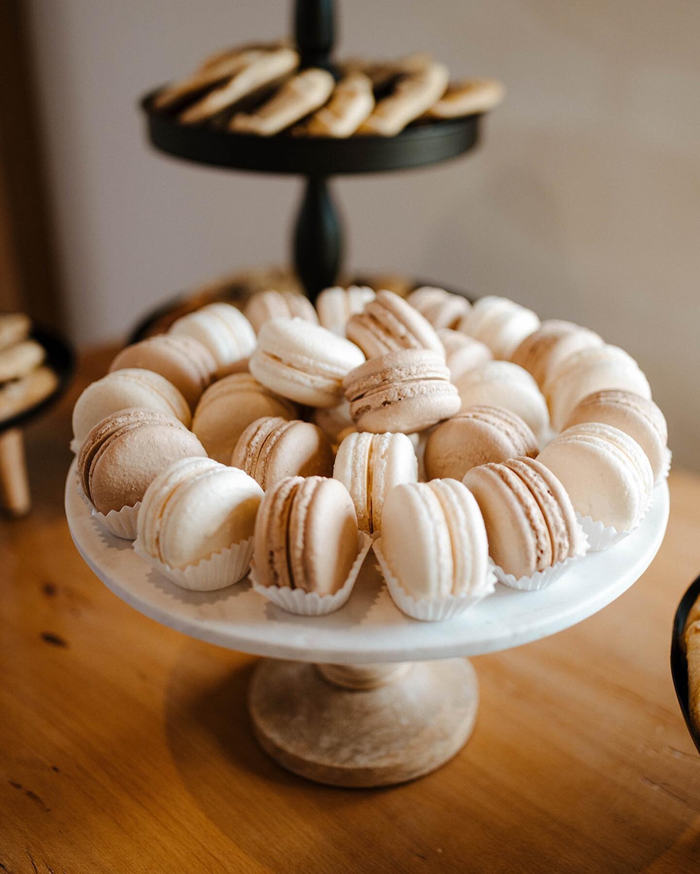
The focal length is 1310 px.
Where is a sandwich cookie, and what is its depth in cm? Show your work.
Location: (433, 549)
Edges: (423, 482), (444, 617)
Size in the image = √((444 - 423)² + (617 - 482)²) = 137 px
Physical size ≈ 5.0 cm
Depth = focal length · physical size / size in the image = 1310 · 5.0 / 137 = 47.8 cm
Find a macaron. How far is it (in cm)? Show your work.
Location: (131, 455)
Edges: (82, 487), (181, 423)
Size in the image = √((181 - 82)² + (487 - 423)²) = 118 px
Physical size ≈ 4.7 cm
Depth = focal length · physical size / size in the image = 1310 · 4.7 / 118 = 52.2 cm
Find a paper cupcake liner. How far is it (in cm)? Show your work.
Location: (428, 603)
Edges: (384, 581), (472, 606)
Size in the image = √((472 - 384)² + (606 - 581)²) = 91 px
Physical size ≈ 3.4 cm
Depth = focal length · physical size / size in the image = 1310 · 3.4 / 91 = 48.9 cm
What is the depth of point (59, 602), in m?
0.696
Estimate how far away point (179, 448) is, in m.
0.520
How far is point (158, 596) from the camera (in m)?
0.499
